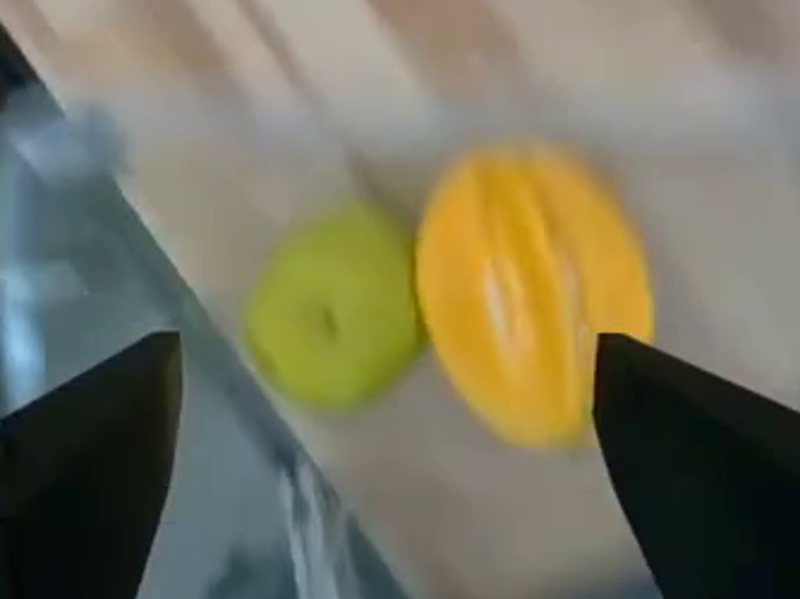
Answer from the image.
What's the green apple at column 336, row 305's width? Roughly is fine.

7 centimeters

